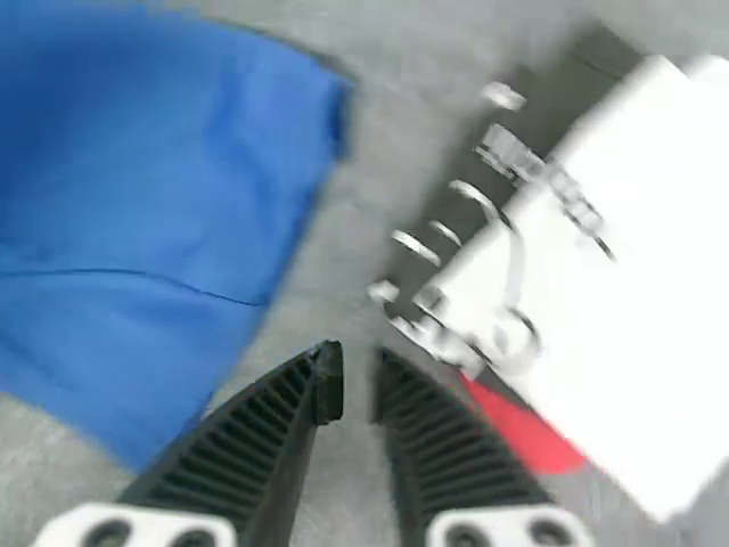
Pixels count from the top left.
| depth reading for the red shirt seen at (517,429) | 26.8 centimetres |
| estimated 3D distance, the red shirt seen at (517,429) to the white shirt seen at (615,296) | 8.8 centimetres |
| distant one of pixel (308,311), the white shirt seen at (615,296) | Pixel (308,311) |
